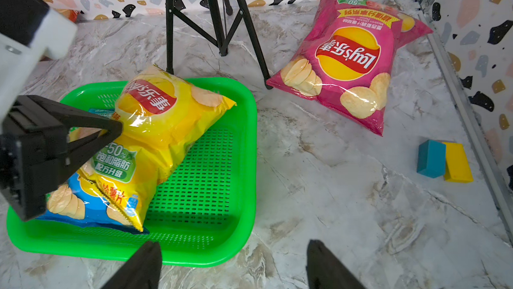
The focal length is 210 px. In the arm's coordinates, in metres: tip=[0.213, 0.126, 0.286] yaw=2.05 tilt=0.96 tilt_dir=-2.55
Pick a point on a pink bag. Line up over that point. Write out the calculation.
Pink bag: pixel (346, 64)
Going straight down, the gripper lands at: (261, 251)
Offset right in the image: about 0.161 m
Offset up in the image: about 0.264 m
Image right, in the arm's axes = (cos(yaw), sin(yaw)) = (cos(2.05), sin(2.05)) = (-0.461, 0.887)
Image up, in the arm's axes = (-sin(yaw), cos(yaw)) = (-0.887, -0.461)
Move = offset right * image right + offset up * image up = 0.161 * (-0.461, 0.887) + 0.264 * (-0.887, -0.461) = (-0.308, 0.021) m
Target = tip + move = (0.213, 0.126) + (-0.308, 0.021) = (-0.095, 0.147) m
Distance to move = sqrt((-0.308)^2 + 0.021^2) = 0.309 m
Lined up already (within 0.02 m)? 0.309 >= 0.02, so no
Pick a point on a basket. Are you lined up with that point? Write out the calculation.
Basket: pixel (249, 165)
Going straight down, the gripper lands at: (261, 251)
Offset right in the image: about -0.008 m
Offset up in the image: about 0.099 m
Image right, in the arm's axes = (cos(yaw), sin(yaw)) = (cos(2.05), sin(2.05)) = (-0.461, 0.887)
Image up, in the arm's axes = (-sin(yaw), cos(yaw)) = (-0.887, -0.461)
Move = offset right * image right + offset up * image up = -0.008 * (-0.461, 0.887) + 0.099 * (-0.887, -0.461) = (-0.084, -0.053) m
Target = tip + move = (0.213, 0.126) + (-0.084, -0.053) = (0.129, 0.073) m
Distance to move = sqrt((-0.084)^2 + (-0.053)^2) = 0.099 m
Lined up (within 0.02 m)? 0.099 >= 0.02, so no
